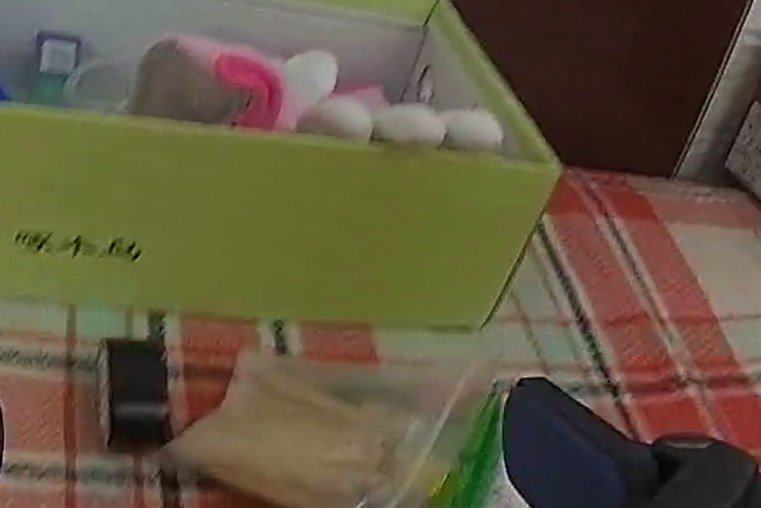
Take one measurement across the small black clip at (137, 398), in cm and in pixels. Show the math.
True span ≈ 3.9 cm
Edges: (135, 338), (139, 455)
Apparent span = √((139 - 135)² + (455 - 338)²) = 117 px
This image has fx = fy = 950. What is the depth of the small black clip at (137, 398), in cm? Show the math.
Depth = focal length · true span / apparent span = 950 · 3.9 / 117 = 31.7 cm
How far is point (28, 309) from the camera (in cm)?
35.5
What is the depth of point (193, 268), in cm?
35.9
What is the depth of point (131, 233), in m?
0.34
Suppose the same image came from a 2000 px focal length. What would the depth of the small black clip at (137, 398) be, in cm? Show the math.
Depth = focal length · true span / apparent span = 2000 · 3.9 / 117 = 66.7 cm
